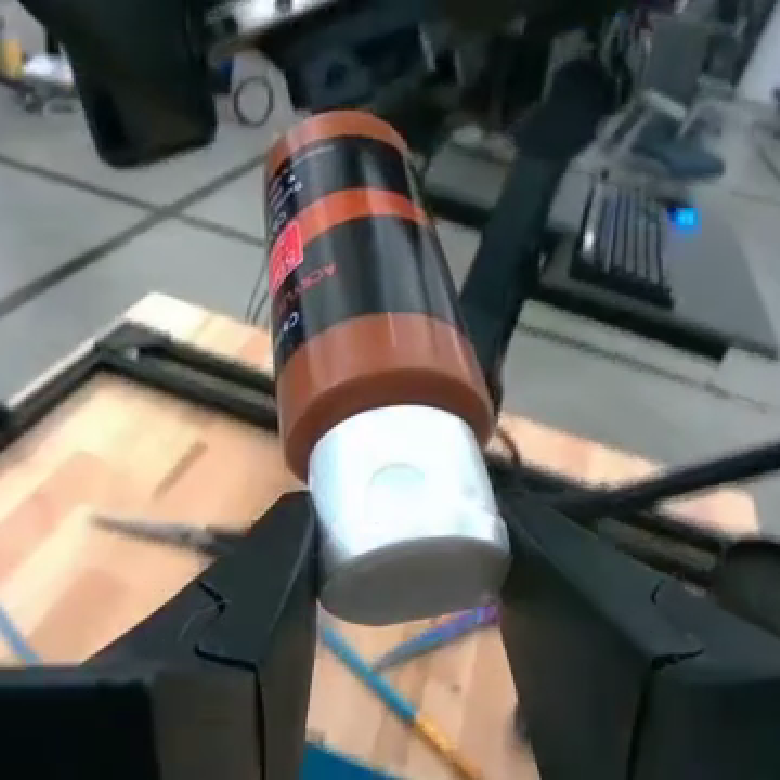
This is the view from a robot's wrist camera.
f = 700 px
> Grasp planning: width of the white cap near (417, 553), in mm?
About 25mm
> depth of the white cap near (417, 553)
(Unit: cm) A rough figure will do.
About 9cm
